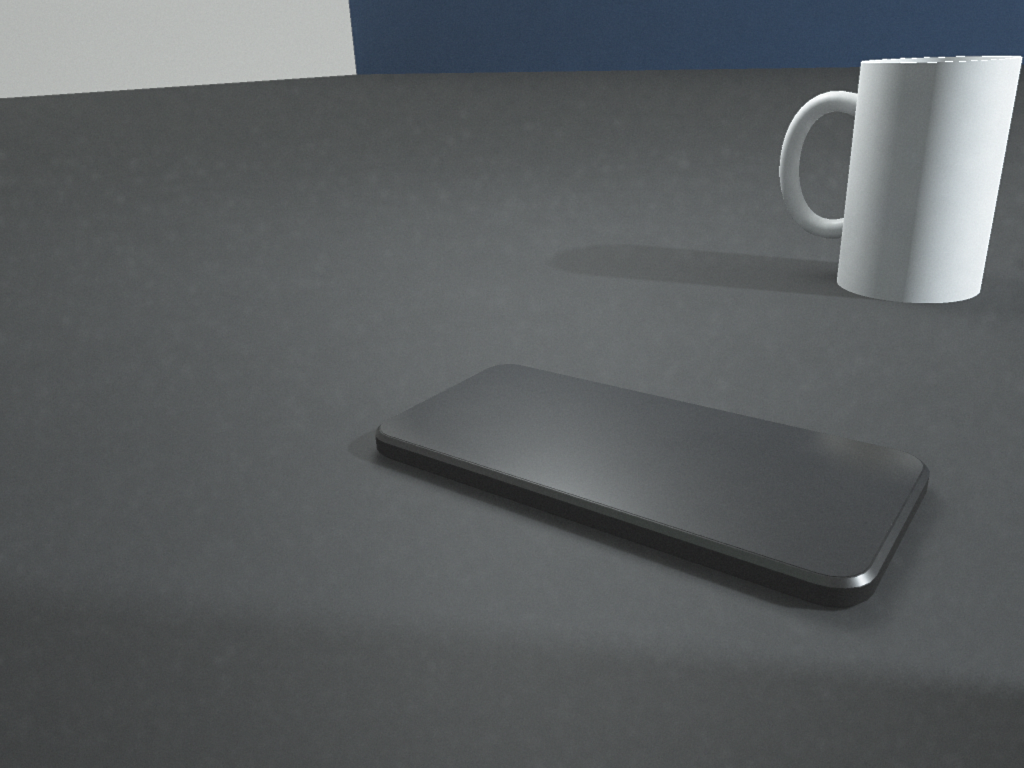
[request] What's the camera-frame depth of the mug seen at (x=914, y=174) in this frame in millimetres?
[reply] 373
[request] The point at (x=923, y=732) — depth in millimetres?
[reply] 154
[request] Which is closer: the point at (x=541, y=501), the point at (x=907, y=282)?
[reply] point at (x=541, y=501)
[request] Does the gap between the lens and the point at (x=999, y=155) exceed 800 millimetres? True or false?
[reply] False
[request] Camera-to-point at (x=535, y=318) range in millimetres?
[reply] 395
